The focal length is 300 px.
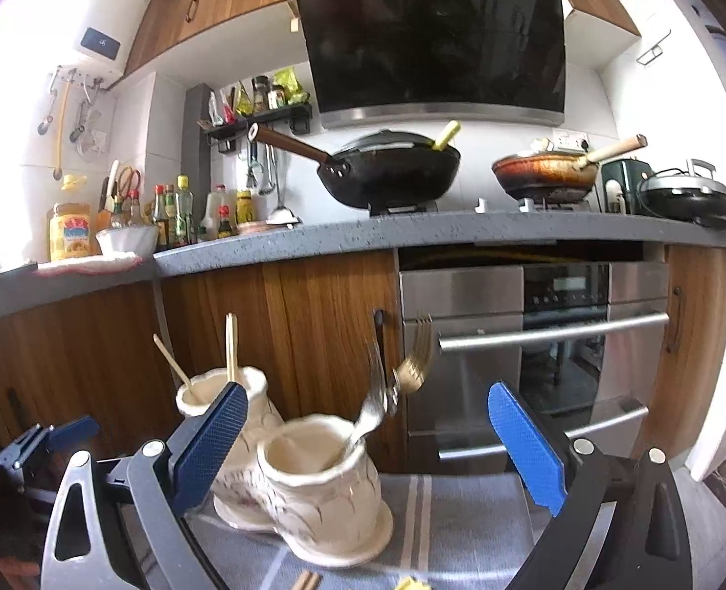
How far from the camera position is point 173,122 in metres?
0.860

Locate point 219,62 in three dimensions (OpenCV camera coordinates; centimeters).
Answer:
(-54.2, -88.1, 78.7)

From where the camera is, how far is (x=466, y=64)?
725 millimetres

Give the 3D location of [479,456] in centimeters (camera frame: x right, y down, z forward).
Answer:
(20.8, 28.7, 45.5)

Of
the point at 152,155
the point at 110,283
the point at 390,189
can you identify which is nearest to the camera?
the point at 110,283

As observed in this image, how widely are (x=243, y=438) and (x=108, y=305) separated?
403mm

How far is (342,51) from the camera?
724mm

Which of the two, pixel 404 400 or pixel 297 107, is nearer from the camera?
pixel 404 400

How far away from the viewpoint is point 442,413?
48.4cm

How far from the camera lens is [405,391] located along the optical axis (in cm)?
18.9

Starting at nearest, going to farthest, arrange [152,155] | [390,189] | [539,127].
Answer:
[390,189], [152,155], [539,127]

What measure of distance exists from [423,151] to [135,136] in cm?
99.0

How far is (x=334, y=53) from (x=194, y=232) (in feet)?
2.352

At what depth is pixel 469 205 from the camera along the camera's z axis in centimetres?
95.6

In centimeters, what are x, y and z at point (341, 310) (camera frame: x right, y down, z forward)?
(-3.3, 2.5, 47.4)

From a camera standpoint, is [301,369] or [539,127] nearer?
[301,369]

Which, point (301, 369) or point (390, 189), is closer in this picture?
point (301, 369)

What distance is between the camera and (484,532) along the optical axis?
0.194 m

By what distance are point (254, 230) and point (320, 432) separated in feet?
2.502

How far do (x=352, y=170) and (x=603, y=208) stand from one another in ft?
3.006

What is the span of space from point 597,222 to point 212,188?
1220 mm

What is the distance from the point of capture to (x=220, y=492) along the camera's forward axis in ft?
0.636

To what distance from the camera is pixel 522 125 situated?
0.870 m
